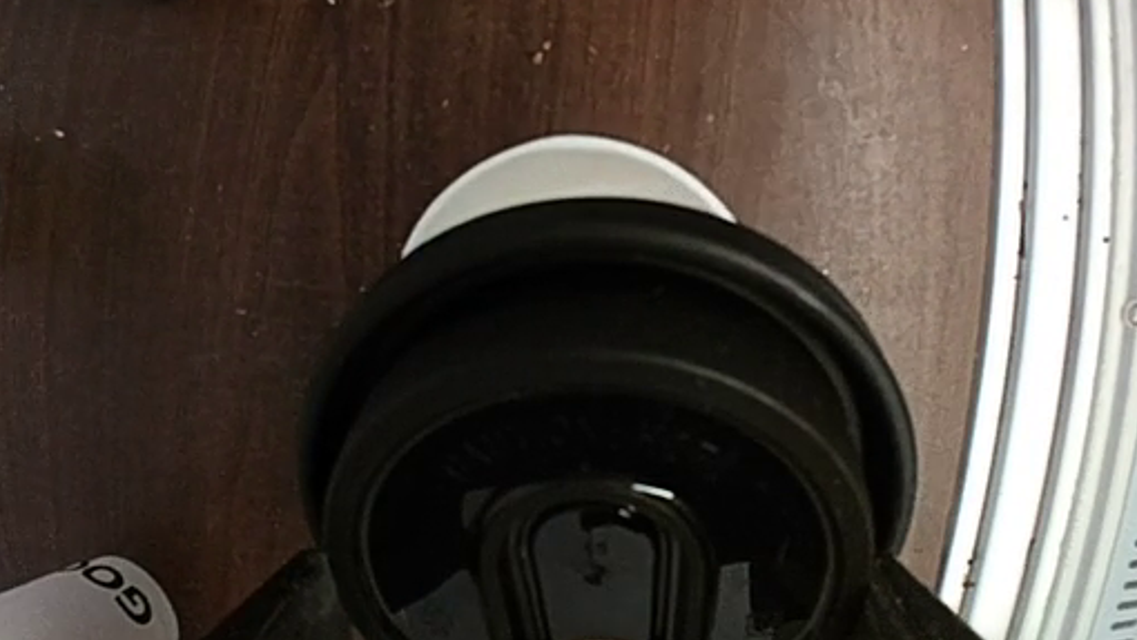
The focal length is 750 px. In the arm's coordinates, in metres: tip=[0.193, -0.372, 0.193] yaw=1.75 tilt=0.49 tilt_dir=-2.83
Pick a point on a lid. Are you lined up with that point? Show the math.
Lid: at (611, 435)
Spot straight below the gripper: (594, 600)
Gap right in the image ≈ 0.002 m
Gap up in the image ≈ 0.027 m
Image right, in the arm's axes = (cos(yaw), sin(yaw)) = (cos(1.75), sin(1.75)) = (-0.178, 0.984)
Image up, in the arm's axes = (-sin(yaw), cos(yaw)) = (-0.984, -0.178)
Move = gap right × image right + gap up × image up = 0.002 × (-0.178, 0.984) + 0.027 × (-0.984, -0.178) = (-0.027, -0.003) m
New position = tip + move = (0.193, -0.372) + (-0.027, -0.003) = (0.166, -0.375) m
Length of the move = √((-0.027)² + (-0.003)²) = 0.027 m
Lined up (within 0.02 m)? 0.027 ≥ 0.02, so no
